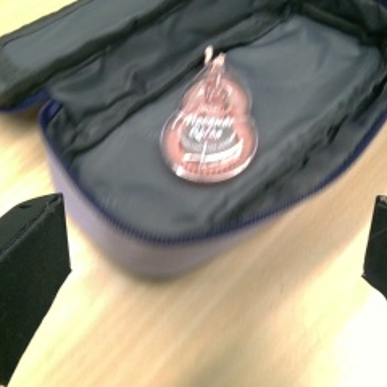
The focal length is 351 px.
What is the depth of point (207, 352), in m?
0.154
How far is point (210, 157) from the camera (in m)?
0.189
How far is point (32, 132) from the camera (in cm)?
22.1
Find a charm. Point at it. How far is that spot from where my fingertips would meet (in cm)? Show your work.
Where the fingertips would meet: at (215, 216), depth: about 11.4 cm
Charm: at (212, 128), depth: about 19.6 cm
Forward = object depth - fingertip depth = 19.6 - 11.4 = 8.2 cm
Right of the fingertips: about 0.5 cm
Down from the fingertips: about -4.4 cm
Straight-line distance = sqrt(forward^2 + right^2 + down^2) = sqrt(8.2^2 + 0.5^2 + (-4.4)^2) = 9.3 cm
